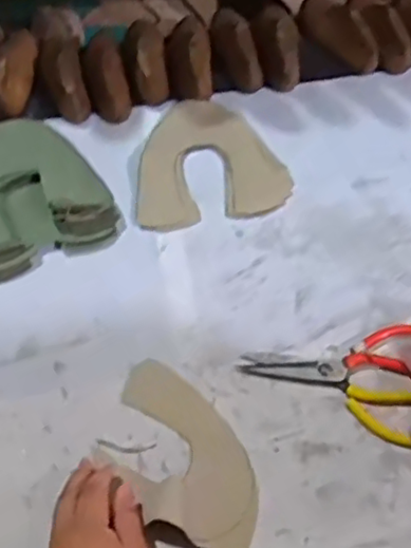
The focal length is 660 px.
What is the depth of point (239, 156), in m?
0.762
